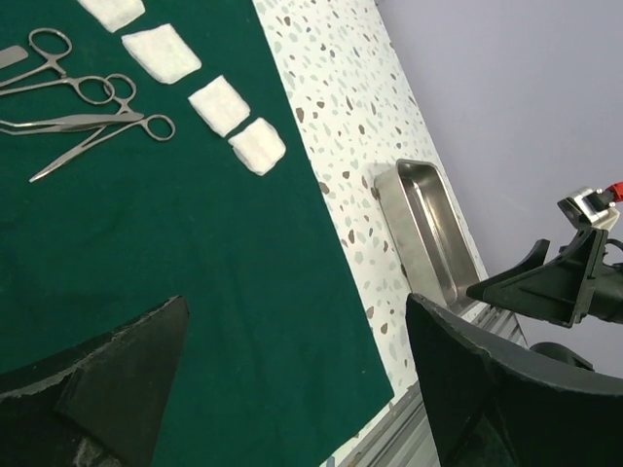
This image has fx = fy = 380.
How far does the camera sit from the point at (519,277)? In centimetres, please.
about 37.9cm

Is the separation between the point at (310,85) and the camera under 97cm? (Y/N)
Y

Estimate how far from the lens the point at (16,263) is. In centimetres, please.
about 22.2cm

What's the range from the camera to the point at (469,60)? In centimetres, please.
about 76.3cm

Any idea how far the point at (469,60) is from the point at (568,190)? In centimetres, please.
about 31.9cm

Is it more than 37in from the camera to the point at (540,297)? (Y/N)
N

